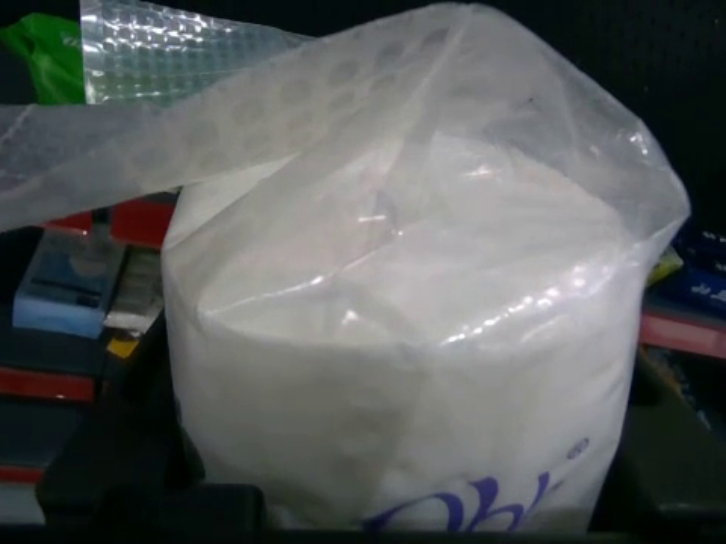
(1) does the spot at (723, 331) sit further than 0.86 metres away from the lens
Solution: no
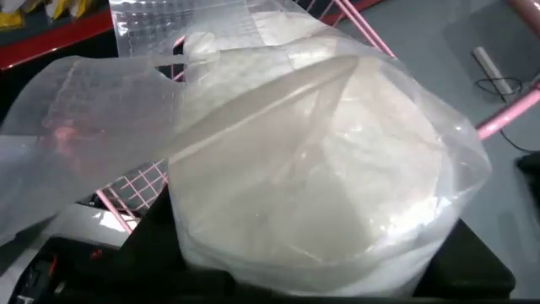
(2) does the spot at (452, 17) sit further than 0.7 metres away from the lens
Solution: yes
